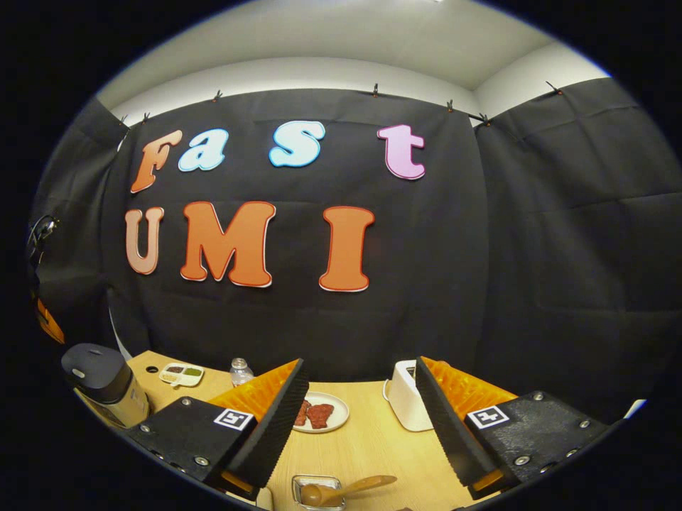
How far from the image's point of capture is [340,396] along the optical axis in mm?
581

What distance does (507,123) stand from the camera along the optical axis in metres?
0.587

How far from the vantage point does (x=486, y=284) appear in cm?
74.7

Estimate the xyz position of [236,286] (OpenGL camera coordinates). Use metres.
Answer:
(-0.359, -0.117, -0.718)

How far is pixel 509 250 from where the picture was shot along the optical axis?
2.085ft

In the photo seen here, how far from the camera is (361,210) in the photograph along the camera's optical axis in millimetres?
742

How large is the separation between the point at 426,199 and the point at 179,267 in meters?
0.963

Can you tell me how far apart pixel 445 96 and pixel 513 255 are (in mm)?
1259

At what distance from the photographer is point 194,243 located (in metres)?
0.706

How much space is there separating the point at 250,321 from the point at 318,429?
466 mm

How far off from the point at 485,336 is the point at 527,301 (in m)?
0.233

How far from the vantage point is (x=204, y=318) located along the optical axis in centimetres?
71.3

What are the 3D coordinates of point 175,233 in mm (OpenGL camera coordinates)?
(-639, 96, -699)

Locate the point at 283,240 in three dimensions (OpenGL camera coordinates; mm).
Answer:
(-187, 54, -727)

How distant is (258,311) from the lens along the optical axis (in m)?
0.723

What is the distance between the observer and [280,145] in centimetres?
72.8

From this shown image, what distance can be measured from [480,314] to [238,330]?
91.5 centimetres

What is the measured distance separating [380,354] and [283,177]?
0.789 meters
